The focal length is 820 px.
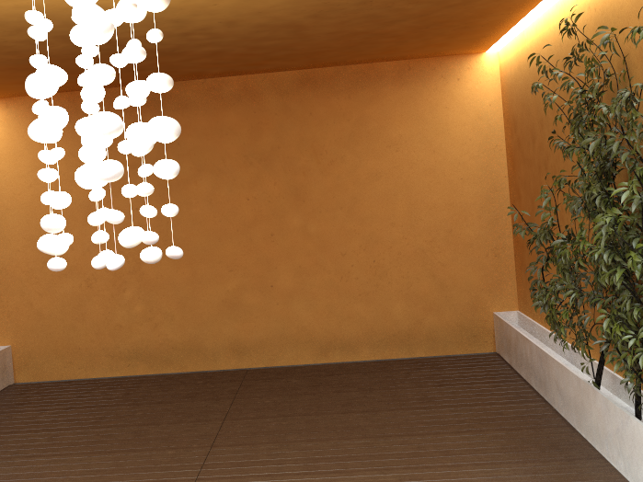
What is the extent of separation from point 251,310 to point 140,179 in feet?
5.82

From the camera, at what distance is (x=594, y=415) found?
5.24 m

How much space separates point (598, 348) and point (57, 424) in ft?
13.9

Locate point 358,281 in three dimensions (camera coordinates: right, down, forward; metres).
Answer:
(0.37, 0.40, 8.36)

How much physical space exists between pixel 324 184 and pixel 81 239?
259cm

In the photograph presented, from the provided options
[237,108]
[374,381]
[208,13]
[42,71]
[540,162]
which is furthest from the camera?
[237,108]

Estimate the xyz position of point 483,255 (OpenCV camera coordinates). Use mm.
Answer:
(1617, 139, 8327)

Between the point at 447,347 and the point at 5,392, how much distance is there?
14.6 ft

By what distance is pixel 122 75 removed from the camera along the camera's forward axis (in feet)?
24.9

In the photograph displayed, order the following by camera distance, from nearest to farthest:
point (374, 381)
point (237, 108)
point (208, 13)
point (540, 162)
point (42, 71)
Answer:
1. point (42, 71)
2. point (208, 13)
3. point (540, 162)
4. point (374, 381)
5. point (237, 108)

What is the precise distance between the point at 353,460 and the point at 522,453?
105 cm

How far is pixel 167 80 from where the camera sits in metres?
3.60

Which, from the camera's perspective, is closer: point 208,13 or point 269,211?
point 208,13

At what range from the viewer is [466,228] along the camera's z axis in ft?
27.3

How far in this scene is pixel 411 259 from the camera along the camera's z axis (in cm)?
834

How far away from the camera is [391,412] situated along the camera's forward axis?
639 centimetres

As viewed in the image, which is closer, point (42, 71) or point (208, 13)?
point (42, 71)

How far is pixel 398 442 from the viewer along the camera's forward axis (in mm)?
5630

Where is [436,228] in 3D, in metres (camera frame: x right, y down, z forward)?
(1.15, -0.13, 8.32)

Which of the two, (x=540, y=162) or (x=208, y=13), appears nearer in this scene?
(x=208, y=13)

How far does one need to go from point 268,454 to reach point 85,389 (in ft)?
10.0

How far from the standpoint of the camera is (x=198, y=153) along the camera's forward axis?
830 cm

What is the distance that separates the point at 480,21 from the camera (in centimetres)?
656
